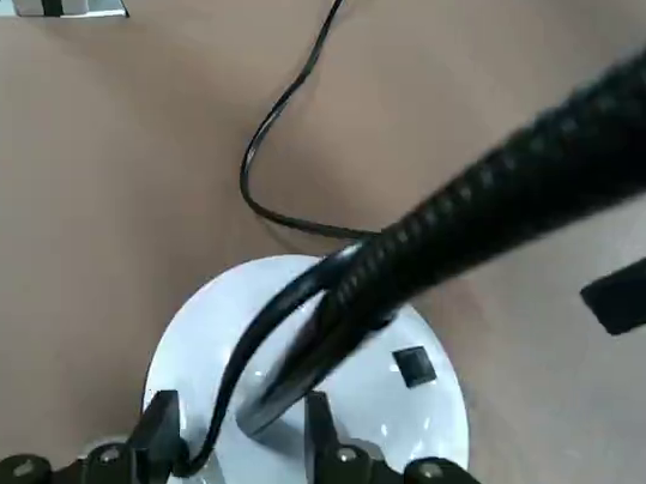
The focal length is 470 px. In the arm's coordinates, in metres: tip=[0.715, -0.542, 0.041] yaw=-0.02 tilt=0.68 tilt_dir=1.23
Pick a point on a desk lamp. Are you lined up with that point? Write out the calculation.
Desk lamp: at (314, 376)
Spot straight below the gripper: (243, 413)
Gap right in the picture ≈ 0.004 m
Gap up in the picture ≈ -0.005 m, after correcting for the viewing angle (in raw pixels, the point is above the landing spot)
Picture right, in the arm's axes = (cos(yaw), sin(yaw)) = (cos(-0.02), sin(-0.02)) = (1.000, -0.020)
Picture up, in the arm's axes = (-sin(yaw), cos(yaw)) = (0.020, 1.000)
Move = gap right × picture right + gap up × picture up = 0.004 × (1.000, -0.020) + (-0.005) × (0.020, 1.000) = (0.004, -0.005) m
Goal = tip + move = (0.715, -0.542) + (0.004, -0.005) = (0.719, -0.547) m
Distance to move = √(0.004² + (-0.005)²) = 0.006 m
Lined up (within 0.02 m)? 0.006 < 0.02, so yes
